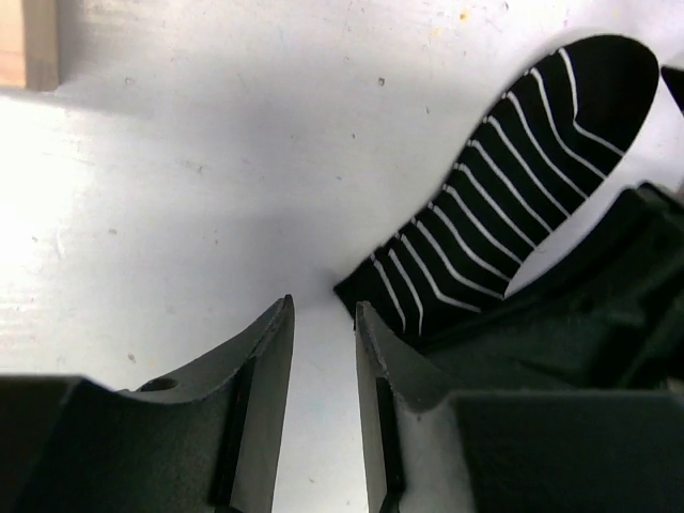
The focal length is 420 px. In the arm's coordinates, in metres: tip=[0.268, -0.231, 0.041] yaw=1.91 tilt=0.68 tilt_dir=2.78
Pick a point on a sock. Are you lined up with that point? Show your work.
Sock: at (549, 141)
Spot straight below the gripper: (291, 276)
Offset right in the image ~ 0.126 m
Offset up in the image ~ 0.052 m
Image right, in the arm's axes = (cos(yaw), sin(yaw)) = (cos(1.91), sin(1.91)) = (-0.333, 0.943)
Image up, in the arm's axes = (-sin(yaw), cos(yaw)) = (-0.943, -0.333)
Move = offset right * image right + offset up * image up = 0.126 * (-0.333, 0.943) + 0.052 * (-0.943, -0.333) = (-0.091, 0.102) m
Target = tip + move = (0.268, -0.231) + (-0.091, 0.102) = (0.177, -0.129) m
Length of the move = sqrt((-0.091)**2 + 0.102**2) = 0.137 m
Lined up (within 0.02 m)? 0.137 >= 0.02, so no
